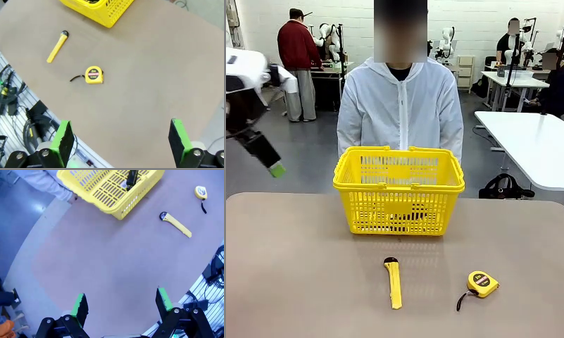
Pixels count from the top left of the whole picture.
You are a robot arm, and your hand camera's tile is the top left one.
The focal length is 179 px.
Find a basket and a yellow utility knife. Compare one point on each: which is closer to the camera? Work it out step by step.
Basket: pixel (110, 12), depth ≈ 57.1 cm
Yellow utility knife: pixel (56, 47), depth ≈ 67.1 cm
Depths: 57.1 < 67.1
Closer: basket
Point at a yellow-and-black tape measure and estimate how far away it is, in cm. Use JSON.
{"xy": [93, 74], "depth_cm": 59.1}
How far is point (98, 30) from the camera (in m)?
0.666
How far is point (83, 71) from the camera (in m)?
0.627
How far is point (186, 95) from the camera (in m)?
0.528
